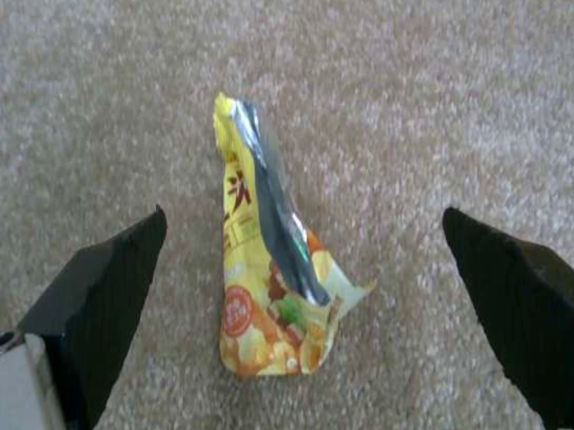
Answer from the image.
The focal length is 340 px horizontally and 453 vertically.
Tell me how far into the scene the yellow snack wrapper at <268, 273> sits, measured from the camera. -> about 128 mm
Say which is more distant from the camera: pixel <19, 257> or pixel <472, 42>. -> pixel <472, 42>
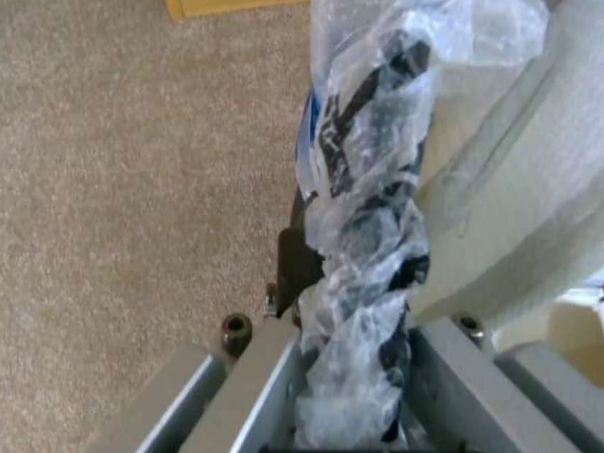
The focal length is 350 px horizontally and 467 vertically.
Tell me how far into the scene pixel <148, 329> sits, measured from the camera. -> about 314 mm
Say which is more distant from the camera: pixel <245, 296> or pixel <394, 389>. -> pixel <245, 296>
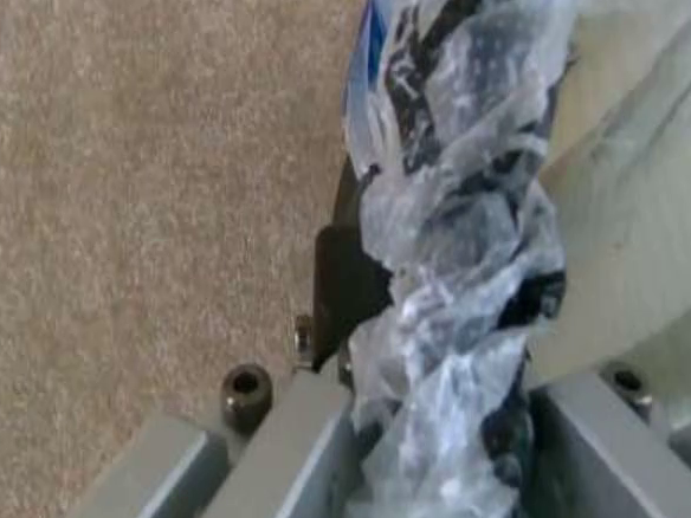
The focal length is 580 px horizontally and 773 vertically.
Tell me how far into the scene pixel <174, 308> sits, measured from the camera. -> about 298 mm
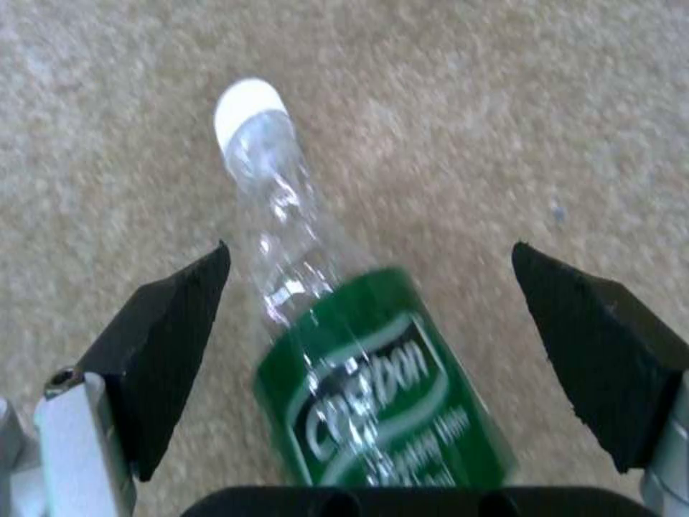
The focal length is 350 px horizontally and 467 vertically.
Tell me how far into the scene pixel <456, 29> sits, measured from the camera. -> about 217 mm
